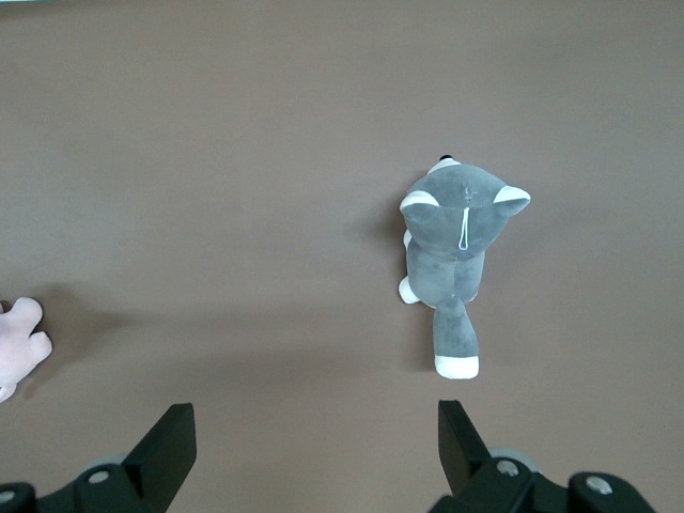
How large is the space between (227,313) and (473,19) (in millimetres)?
556

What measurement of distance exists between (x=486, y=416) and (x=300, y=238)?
380 millimetres

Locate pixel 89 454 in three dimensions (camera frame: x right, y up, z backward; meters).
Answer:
(-0.384, -0.296, -0.616)

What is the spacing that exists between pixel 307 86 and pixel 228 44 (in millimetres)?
129

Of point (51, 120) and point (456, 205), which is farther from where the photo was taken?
point (51, 120)

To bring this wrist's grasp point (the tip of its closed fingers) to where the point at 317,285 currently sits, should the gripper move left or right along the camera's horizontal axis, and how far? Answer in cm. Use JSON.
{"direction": "left", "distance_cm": 2.8}

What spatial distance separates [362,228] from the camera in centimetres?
60.1

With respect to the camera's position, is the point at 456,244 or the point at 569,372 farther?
the point at 569,372

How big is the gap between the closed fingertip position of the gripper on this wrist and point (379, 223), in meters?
0.455

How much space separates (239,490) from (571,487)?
0.633 meters

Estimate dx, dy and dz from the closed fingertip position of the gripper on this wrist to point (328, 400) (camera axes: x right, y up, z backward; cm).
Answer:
(-1.3, -15.1, -44.8)

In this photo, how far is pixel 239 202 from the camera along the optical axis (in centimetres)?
60.1

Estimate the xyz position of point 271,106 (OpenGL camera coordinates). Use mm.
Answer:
(-105, 219, -595)

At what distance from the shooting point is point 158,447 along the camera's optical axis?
0.119m

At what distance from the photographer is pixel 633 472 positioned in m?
0.611

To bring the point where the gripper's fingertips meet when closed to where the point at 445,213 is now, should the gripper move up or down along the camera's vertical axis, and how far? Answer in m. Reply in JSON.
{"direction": "up", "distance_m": 0.108}

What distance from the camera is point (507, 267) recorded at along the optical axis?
23.68 inches

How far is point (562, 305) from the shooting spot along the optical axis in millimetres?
603

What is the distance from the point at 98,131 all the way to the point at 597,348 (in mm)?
798

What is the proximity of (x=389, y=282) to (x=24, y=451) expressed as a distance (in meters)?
0.603

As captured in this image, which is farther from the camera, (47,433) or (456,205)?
(47,433)

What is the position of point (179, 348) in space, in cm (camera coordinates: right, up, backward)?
(-24.5, -13.4, -60.9)

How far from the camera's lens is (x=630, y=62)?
0.589 meters

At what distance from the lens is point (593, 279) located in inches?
23.66

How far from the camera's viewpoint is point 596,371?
0.606 metres
